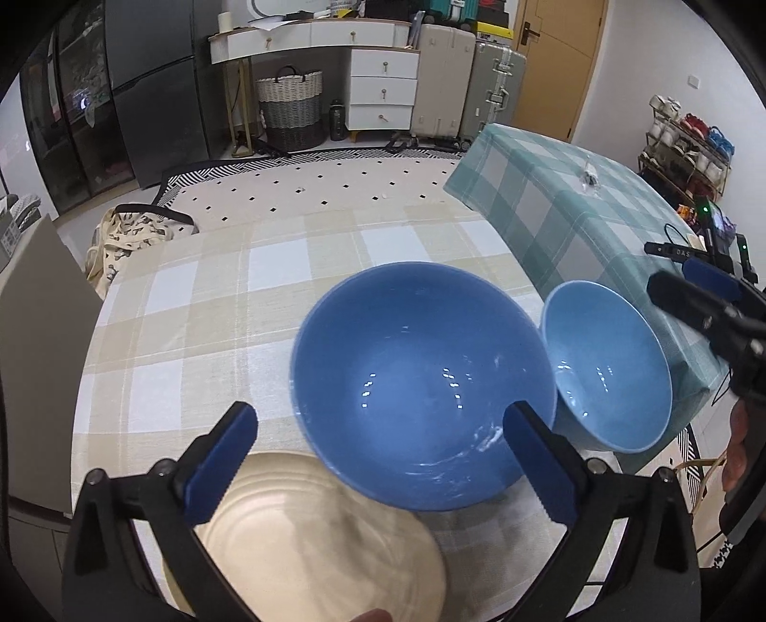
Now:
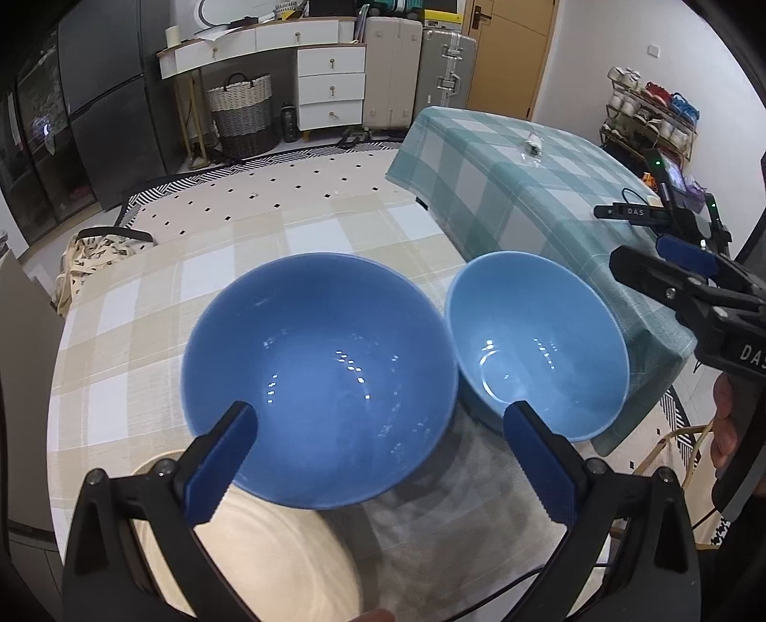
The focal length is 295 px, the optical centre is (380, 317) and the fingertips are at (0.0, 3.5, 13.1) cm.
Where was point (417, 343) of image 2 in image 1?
[514, 359]
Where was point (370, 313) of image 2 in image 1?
[470, 326]
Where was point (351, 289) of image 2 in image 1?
[455, 301]
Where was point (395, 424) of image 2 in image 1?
[487, 434]
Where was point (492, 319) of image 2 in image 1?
[563, 341]
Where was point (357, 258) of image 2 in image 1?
[458, 270]
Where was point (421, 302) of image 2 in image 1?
[523, 319]
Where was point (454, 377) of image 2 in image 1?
[554, 394]
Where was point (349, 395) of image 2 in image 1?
[442, 403]
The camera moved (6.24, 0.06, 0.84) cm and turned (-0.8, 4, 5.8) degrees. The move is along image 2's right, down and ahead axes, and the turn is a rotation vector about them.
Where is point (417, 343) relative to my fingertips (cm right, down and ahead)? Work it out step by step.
Same point in image 1: (514, 359)
Lens distortion: too large to triangulate
Depth ≈ 19.9 cm
Right of the camera = (x − centre x) × depth ÷ focal length = (417 − 380) × 19.9 ÷ 295 = 2.5 cm
Down from the camera = (y − centre y) × depth ÷ focal length = (343 − 317) × 19.9 ÷ 295 = 1.8 cm
Offset = (right, down, depth) − fingertips = (2.5, 1.8, 19.9) − (0.0, 3.5, 13.1) = (2.5, -1.7, 6.8) cm
Between the fingers? no
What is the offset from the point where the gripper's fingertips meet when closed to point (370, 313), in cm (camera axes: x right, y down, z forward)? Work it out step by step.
Same point in image 1: (470, 326)
Lens distortion: small
Without the rotation = (470, 326) rotated by (0.8, -4, -5.8) degrees = (448, 314)
Disparity in x = 448 − 370 = 78 px
Pixels from centre = 448 − 380 = 68 px
Depth = (focal length × move right − pixels from centre × move ahead) ÷ disparity = (295 × 6.24 − 68 × 0.84) ÷ 78 = (1840.8 − 57.12) ÷ 78 = 1783.68 ÷ 78 = 22.9 cm
Right of the camera = (x − centre x) × depth ÷ focal length = (370 − 380) × 22.9 ÷ 295 = -0.8 cm
Down from the camera = (y − centre y) × depth ÷ focal length = (313 − 317) × 22.9 ÷ 295 = -0.3 cm
Offset = (right, down, depth) − fingertips = (-0.8, -0.3, 22.9) − (0.0, 3.5, 13.1) = (-0.8, -3.8, 9.8) cm
Between the fingers? no
